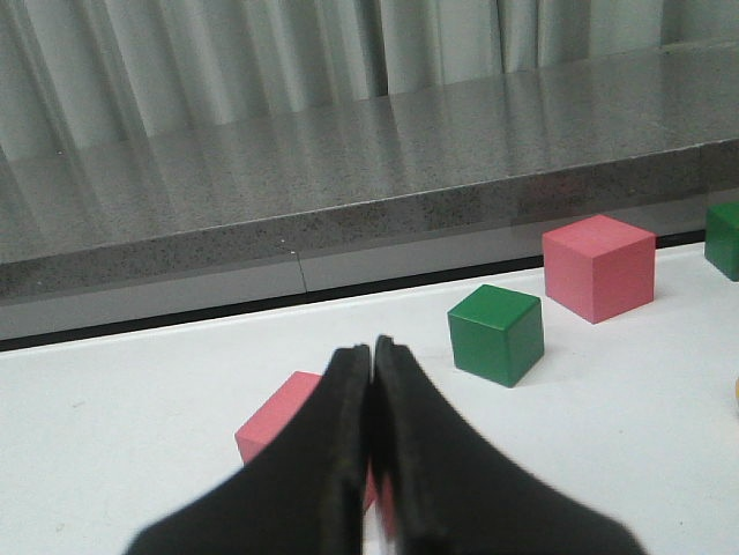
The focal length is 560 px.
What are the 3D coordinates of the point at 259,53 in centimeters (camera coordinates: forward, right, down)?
(114.4, -22.4, -39.8)

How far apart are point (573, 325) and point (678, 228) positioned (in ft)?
0.560

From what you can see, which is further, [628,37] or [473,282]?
[628,37]

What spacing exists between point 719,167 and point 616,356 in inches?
8.78

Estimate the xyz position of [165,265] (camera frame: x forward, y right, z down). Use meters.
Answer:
(0.556, -0.200, 0.013)

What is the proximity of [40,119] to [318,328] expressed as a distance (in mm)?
962

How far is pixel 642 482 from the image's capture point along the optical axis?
31.3cm

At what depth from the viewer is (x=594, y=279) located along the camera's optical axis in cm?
43.6

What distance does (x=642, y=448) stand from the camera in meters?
0.334

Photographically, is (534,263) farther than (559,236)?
Yes

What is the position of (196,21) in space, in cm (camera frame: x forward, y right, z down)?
(107.9, -32.8, -43.5)

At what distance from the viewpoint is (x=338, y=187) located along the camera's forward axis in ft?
1.919

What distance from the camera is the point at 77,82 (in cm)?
112.4

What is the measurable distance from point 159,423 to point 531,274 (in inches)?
13.82

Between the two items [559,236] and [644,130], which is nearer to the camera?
[559,236]

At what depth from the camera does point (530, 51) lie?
1.104 meters

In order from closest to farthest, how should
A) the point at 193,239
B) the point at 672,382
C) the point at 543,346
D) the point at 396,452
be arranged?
the point at 396,452, the point at 672,382, the point at 543,346, the point at 193,239

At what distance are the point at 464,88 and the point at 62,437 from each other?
2.747 ft

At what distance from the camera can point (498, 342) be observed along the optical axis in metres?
0.389

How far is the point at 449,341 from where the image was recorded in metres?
0.467

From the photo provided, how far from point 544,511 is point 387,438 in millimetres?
35

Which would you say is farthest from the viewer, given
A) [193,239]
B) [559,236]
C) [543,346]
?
[193,239]

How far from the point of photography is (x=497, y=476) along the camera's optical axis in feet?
0.232
